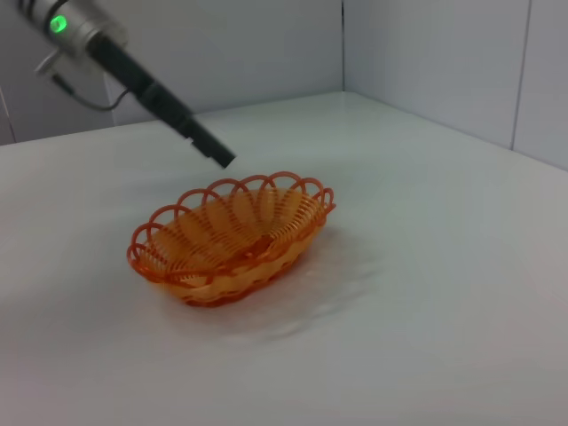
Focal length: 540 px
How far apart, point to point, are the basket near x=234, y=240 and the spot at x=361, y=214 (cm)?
My estimate is 12.7 centimetres.
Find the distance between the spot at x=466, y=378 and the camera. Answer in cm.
Roughly 30.6 centimetres from the viewpoint.
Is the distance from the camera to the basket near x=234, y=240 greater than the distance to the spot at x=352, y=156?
nope
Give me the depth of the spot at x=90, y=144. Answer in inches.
Around 30.4 inches.
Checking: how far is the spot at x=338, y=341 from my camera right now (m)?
Around 0.342 metres.
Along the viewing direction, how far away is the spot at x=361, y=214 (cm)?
50.8 centimetres.
